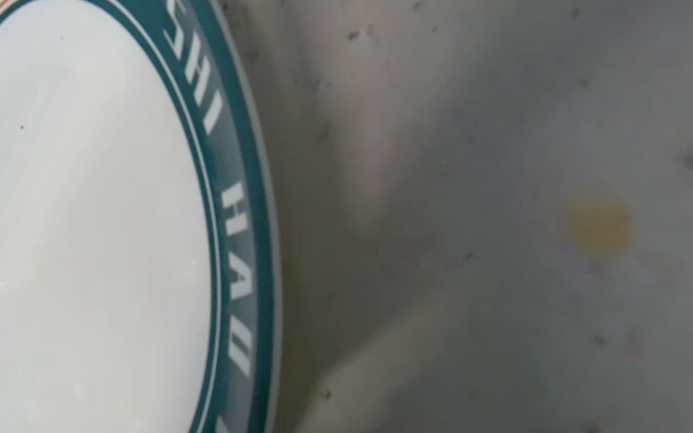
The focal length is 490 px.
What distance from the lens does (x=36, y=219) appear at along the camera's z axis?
0.126m

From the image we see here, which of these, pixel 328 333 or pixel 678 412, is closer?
pixel 678 412

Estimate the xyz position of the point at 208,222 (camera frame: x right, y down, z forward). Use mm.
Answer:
(-27, 1, 92)

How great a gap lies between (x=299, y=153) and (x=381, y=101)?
0.056 ft

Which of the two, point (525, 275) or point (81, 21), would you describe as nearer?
point (525, 275)

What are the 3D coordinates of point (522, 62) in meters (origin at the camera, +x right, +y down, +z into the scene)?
(0.023, -0.020, 0.078)

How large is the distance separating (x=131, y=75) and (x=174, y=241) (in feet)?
0.120

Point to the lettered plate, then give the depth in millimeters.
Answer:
(76, 243), 117 millimeters

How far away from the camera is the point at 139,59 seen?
10.2 centimetres

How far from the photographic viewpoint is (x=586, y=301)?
0.246 feet

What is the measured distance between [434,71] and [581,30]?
1.8cm

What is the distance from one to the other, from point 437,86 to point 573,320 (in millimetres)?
37

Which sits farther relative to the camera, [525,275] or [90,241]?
[90,241]

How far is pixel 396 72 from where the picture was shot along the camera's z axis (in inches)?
3.36

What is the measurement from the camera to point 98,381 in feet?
0.371

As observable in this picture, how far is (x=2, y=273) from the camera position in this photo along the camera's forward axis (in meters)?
0.136

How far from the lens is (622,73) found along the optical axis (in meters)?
0.073

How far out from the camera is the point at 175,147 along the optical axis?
0.098 metres
